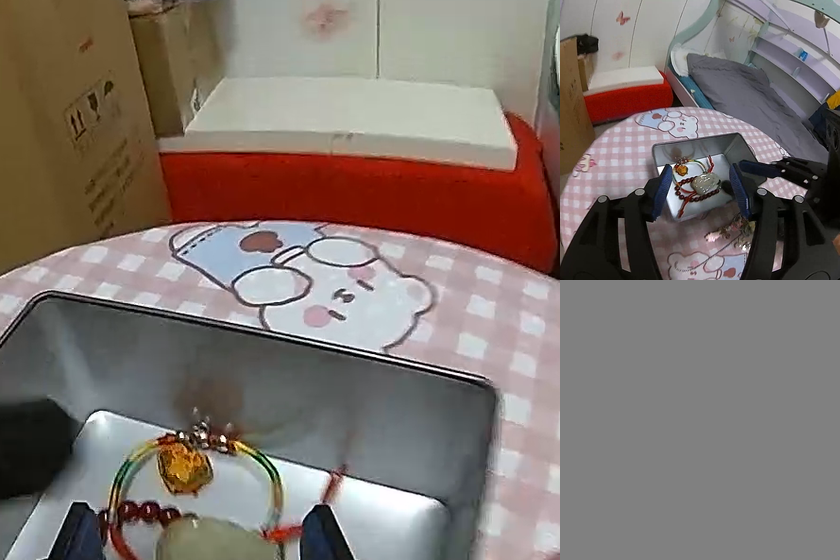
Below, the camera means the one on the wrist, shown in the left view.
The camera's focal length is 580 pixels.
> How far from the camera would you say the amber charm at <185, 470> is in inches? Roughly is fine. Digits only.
7
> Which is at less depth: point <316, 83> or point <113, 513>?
point <113, 513>
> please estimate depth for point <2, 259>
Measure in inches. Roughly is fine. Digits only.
33
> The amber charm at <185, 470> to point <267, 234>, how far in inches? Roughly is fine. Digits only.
6
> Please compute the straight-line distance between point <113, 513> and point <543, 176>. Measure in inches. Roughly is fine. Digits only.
43
